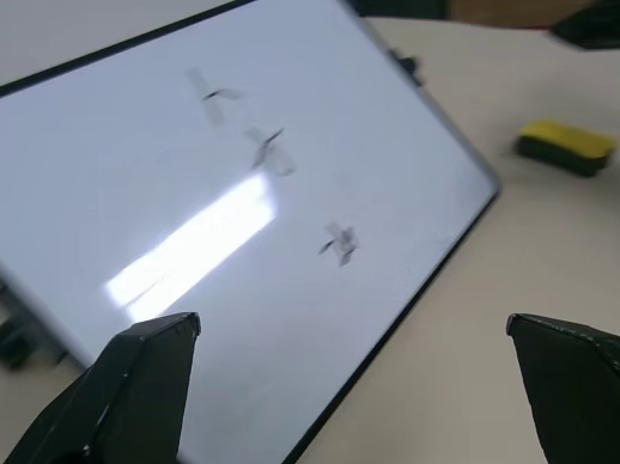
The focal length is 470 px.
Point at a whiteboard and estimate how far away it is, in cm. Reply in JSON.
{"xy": [151, 217], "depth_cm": 20.0}
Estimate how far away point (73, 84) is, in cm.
20.4
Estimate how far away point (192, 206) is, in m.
0.212
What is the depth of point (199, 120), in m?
0.230
